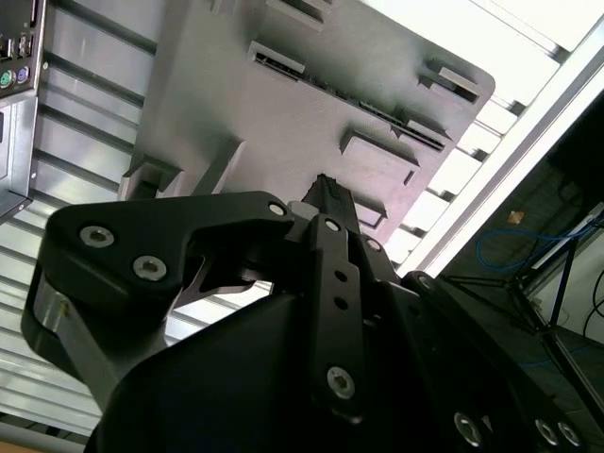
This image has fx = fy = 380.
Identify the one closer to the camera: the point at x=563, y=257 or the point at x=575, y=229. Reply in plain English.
The point at x=575, y=229 is closer.
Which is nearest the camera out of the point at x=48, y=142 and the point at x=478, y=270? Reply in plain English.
The point at x=48, y=142 is closer to the camera.
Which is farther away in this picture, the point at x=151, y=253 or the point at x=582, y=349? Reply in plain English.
I'd go with the point at x=582, y=349.
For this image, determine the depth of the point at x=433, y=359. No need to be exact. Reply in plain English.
It's about 80mm away.
